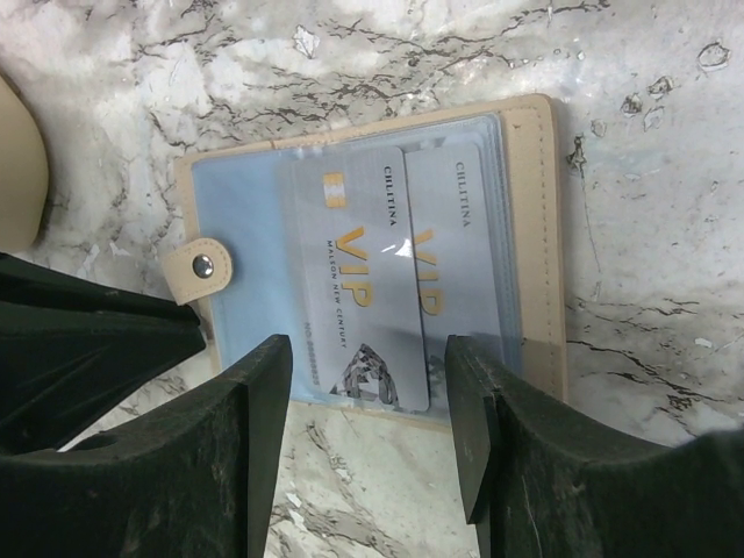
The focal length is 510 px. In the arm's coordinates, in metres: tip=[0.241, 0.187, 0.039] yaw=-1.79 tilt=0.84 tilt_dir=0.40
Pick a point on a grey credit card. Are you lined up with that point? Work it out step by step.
Grey credit card: at (353, 238)
Spot straight below the gripper: (406, 326)
Offset right in the picture ≈ -0.020 m
Offset up in the picture ≈ 0.027 m
Picture right, in the arm's axes = (cos(yaw), sin(yaw)) = (cos(-1.79), sin(-1.79)) = (-0.217, -0.976)
Picture up, in the arm's axes = (-sin(yaw), cos(yaw)) = (0.976, -0.217)
Move = offset right × picture right + offset up × picture up = -0.020 × (-0.217, -0.976) + 0.027 × (0.976, -0.217) = (0.031, 0.014) m
Target = tip + move = (0.241, 0.187) + (0.031, 0.014) = (0.272, 0.201) m
Distance to move = √(0.031² + 0.014²) = 0.034 m
Lined up (within 0.02 m)? 0.034 ≥ 0.02, so no
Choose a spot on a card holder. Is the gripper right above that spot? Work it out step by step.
Card holder: at (524, 150)
Spot straight below the gripper: (406, 326)
Offset right in the picture ≈ 0.037 m
Offset up in the picture ≈ 0.055 m
Picture right, in the arm's axes = (cos(yaw), sin(yaw)) = (cos(-1.79), sin(-1.79)) = (-0.217, -0.976)
Picture up, in the arm's axes = (-sin(yaw), cos(yaw)) = (0.976, -0.217)
Move = offset right × picture right + offset up × picture up = 0.037 × (-0.217, -0.976) + 0.055 × (0.976, -0.217) = (0.046, -0.048) m
Target = tip + move = (0.241, 0.187) + (0.046, -0.048) = (0.287, 0.139) m
Distance to move = √(0.046² + (-0.048)²) = 0.066 m
Lined up (within 0.02 m)? 0.066 ≥ 0.02, so no
